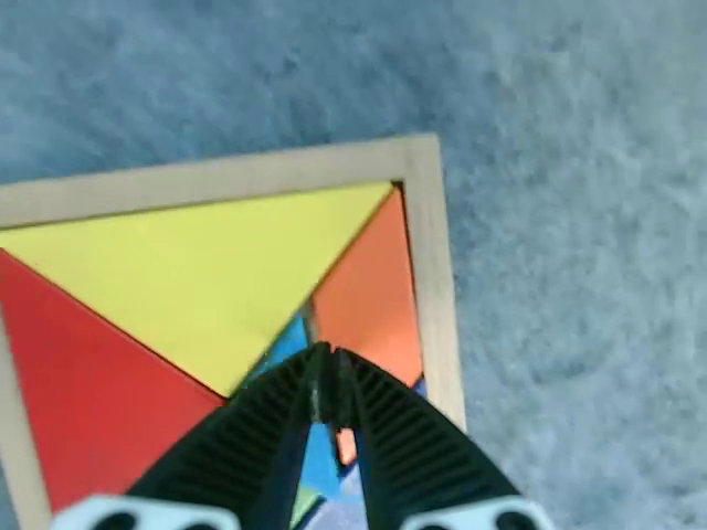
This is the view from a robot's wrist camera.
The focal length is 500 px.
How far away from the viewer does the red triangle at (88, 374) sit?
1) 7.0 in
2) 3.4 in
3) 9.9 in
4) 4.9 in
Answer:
4)
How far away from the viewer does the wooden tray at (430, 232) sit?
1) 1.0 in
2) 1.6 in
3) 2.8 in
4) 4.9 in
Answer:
4)
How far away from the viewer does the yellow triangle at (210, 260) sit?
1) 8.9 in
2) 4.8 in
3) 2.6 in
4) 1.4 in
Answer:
2)
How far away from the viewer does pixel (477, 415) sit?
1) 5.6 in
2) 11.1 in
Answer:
1)
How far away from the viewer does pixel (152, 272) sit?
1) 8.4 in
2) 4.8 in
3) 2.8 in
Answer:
2)
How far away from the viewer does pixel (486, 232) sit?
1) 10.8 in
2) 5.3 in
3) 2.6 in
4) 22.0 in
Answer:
2)
